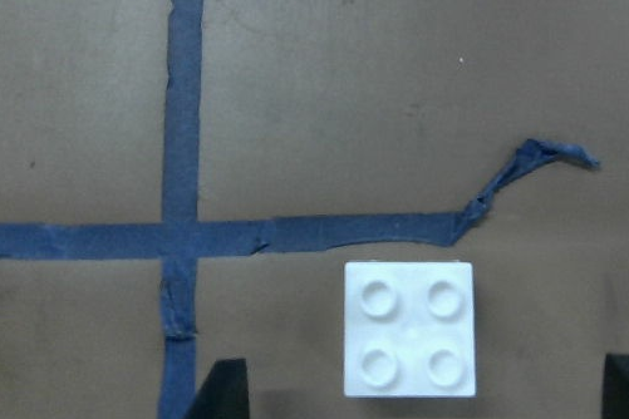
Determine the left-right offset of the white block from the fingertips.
left: 0.2 inches
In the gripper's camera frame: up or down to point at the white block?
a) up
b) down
a)
